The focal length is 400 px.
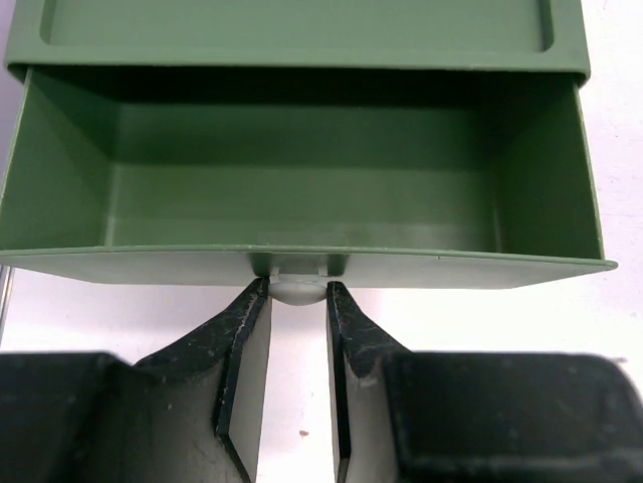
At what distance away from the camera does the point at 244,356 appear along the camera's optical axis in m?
0.089

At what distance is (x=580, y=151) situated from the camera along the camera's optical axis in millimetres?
128

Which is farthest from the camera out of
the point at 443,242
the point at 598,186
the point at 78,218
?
the point at 598,186

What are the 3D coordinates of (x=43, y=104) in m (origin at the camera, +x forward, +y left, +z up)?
(0.139, 0.096, 0.050)

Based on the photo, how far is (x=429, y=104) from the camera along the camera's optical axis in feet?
0.629

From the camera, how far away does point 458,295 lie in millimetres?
323

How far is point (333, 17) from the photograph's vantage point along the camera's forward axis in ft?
0.409

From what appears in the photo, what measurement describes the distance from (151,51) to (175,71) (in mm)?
73

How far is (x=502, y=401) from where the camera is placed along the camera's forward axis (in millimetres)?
32

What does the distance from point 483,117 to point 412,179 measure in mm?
47

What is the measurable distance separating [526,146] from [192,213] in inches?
5.72

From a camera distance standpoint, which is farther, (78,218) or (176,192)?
(176,192)

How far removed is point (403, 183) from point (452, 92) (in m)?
0.053

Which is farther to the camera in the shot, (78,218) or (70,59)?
(78,218)

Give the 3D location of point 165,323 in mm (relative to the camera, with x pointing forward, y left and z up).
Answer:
(321, 121, -64)

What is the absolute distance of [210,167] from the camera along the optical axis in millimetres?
184

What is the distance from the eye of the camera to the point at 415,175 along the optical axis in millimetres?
186

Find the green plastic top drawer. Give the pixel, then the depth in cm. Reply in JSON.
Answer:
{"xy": [301, 191], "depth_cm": 18.4}
